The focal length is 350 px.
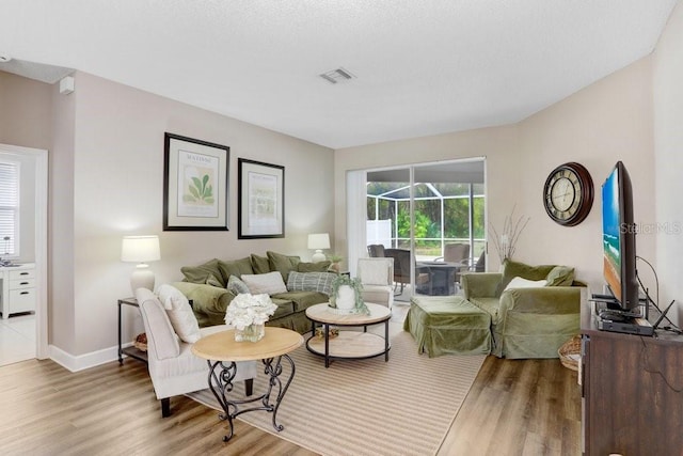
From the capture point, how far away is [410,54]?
3041mm

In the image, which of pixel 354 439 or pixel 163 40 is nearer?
pixel 354 439

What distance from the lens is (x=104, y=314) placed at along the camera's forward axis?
3523mm

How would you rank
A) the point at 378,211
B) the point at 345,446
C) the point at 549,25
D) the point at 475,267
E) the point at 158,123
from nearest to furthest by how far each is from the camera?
the point at 345,446 < the point at 549,25 < the point at 158,123 < the point at 475,267 < the point at 378,211

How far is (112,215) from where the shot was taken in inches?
141

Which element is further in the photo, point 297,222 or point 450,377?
point 297,222

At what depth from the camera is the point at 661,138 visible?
111 inches

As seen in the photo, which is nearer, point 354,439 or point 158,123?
point 354,439

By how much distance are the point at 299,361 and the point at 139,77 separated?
321cm

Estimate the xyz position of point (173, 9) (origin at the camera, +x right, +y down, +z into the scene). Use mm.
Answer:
(-1137, -1480, 2391)

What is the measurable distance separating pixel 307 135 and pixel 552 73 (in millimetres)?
3449

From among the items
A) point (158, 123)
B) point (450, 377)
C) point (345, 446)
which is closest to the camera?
point (345, 446)

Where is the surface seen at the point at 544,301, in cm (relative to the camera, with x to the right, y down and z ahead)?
(199, 72, 346)

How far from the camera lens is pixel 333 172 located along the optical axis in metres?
6.77

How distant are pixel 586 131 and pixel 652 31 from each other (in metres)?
1.26

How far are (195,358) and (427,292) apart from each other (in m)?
4.30

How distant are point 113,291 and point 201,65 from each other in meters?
2.39

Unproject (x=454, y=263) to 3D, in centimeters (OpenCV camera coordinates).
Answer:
(185, 58, 581)

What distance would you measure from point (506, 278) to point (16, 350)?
5.60m

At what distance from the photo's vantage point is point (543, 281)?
155 inches

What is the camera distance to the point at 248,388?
2760 millimetres

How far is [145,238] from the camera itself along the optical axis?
11.4ft

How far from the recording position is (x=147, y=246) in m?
3.46
